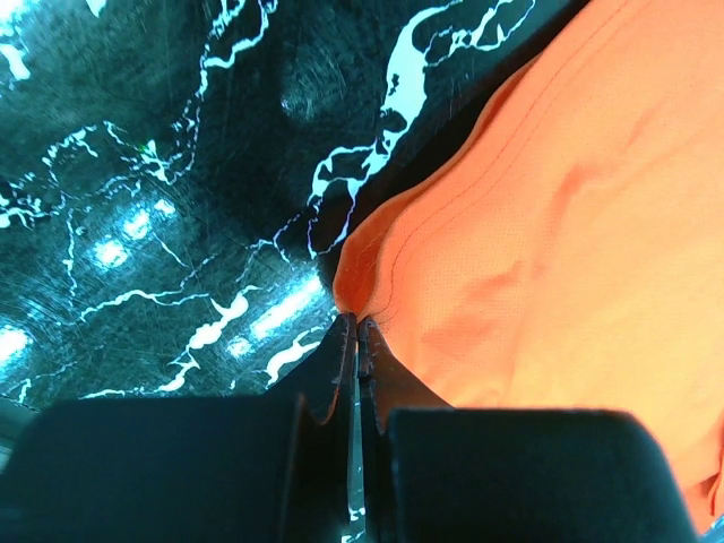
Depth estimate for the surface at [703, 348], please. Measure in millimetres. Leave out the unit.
274

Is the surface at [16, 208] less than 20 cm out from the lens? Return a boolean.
true

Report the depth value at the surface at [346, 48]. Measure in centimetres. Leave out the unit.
13.0

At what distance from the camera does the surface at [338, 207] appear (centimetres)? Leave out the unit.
15.6

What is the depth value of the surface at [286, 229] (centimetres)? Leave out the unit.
15.4

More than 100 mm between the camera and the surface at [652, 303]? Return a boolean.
true

